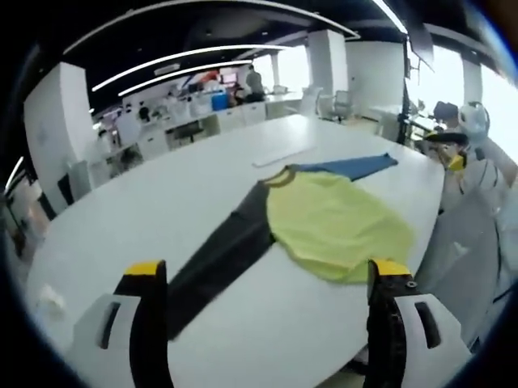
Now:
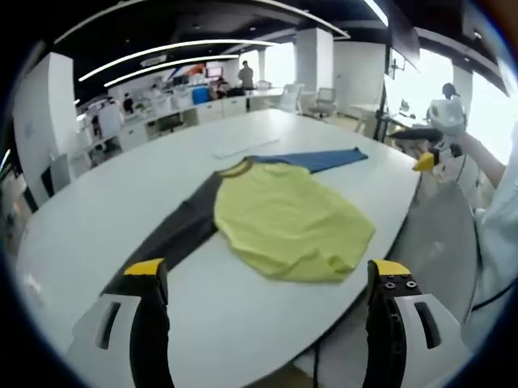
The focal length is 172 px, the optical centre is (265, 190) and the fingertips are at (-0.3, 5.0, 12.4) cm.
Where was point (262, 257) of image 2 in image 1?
[324, 264]
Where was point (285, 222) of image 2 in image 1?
[340, 230]
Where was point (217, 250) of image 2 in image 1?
[278, 260]
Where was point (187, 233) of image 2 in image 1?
[245, 244]
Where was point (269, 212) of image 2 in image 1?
[323, 220]
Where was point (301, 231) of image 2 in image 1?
[356, 238]
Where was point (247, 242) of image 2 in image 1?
[308, 251]
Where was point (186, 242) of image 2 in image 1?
[245, 253]
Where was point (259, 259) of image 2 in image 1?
[322, 266]
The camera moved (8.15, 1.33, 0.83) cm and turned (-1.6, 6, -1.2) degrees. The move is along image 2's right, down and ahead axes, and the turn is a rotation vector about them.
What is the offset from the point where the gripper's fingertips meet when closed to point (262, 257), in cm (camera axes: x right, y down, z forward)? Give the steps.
Match in image 1: (324, 264)
Lens distortion: too large to triangulate
Depth ~ 27.9 cm
Right of the camera ~ -0.5 cm
Down from the camera ~ 11.6 cm
Offset = (right, down, depth) - fingertips = (-0.5, 11.6, 27.9) - (-0.3, 5.0, 12.4) = (-0.2, 6.6, 15.5) cm
Between the fingers? no
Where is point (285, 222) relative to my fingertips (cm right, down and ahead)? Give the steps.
Match in image 1: (340, 230)
Lens distortion: too large to triangulate
Depth ~ 34.4 cm
Right of the camera ~ 4.0 cm
Down from the camera ~ 6.6 cm
Offset = (right, down, depth) - fingertips = (4.0, 6.6, 34.4) - (-0.3, 5.0, 12.4) = (4.3, 1.6, 22.0) cm
Between the fingers? no
